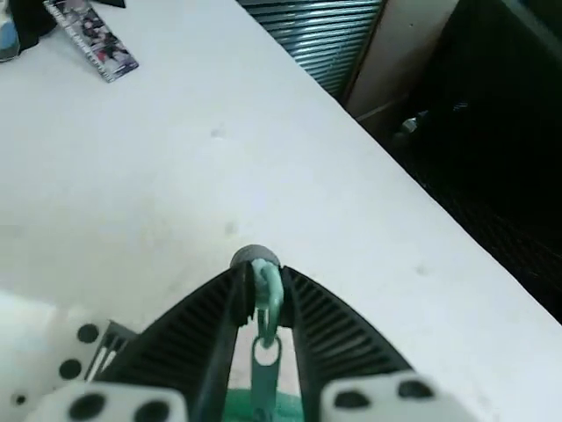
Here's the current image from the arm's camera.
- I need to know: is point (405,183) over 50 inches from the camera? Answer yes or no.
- no
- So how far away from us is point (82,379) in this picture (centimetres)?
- Close to 27.8 centimetres.
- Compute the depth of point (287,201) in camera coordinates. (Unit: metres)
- Roughly 0.434 metres from the viewpoint.
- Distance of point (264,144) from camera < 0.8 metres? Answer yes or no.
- yes
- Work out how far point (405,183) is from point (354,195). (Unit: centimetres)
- It's about 8.6 centimetres.
